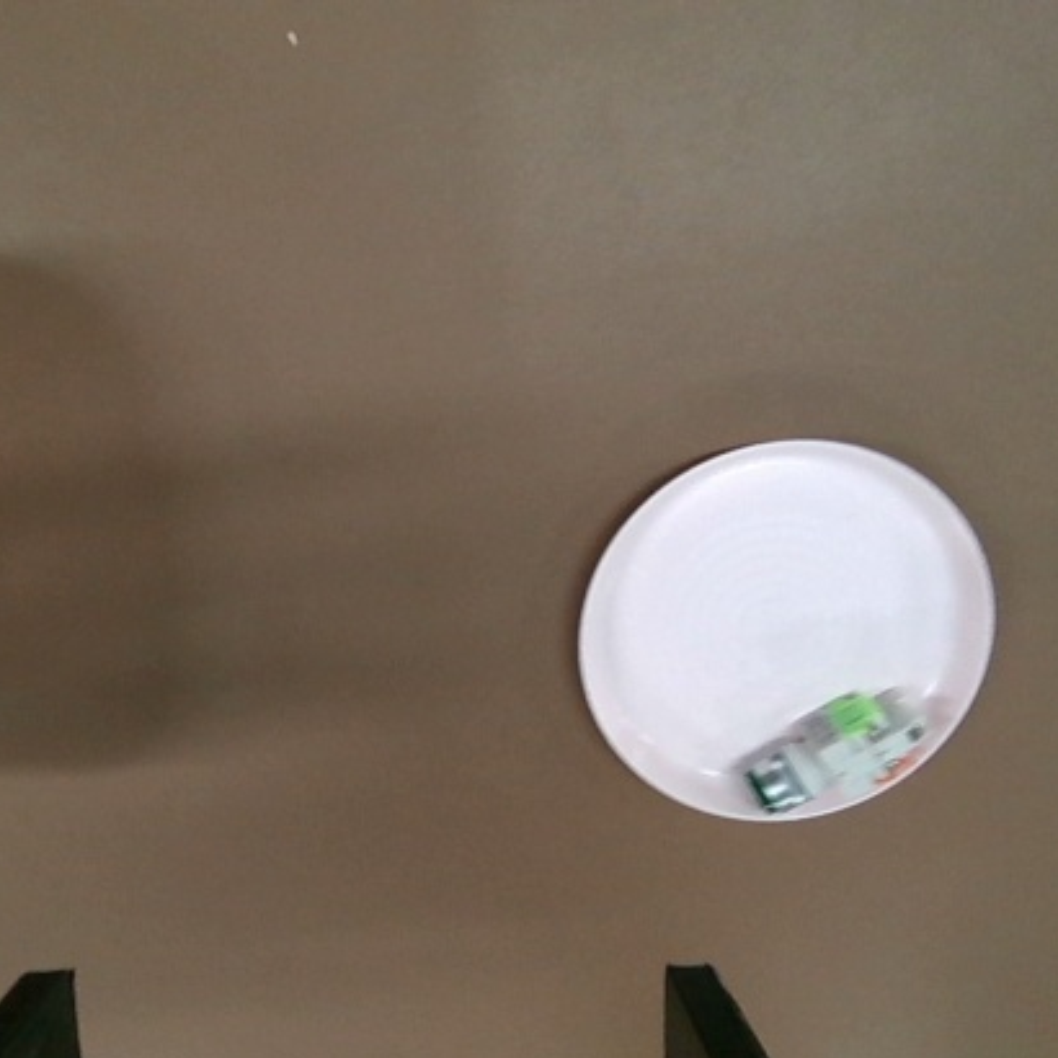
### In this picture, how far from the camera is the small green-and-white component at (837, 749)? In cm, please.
about 45.3 cm

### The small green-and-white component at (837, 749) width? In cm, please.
about 4.2 cm

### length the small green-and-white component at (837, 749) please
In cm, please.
about 8.6 cm

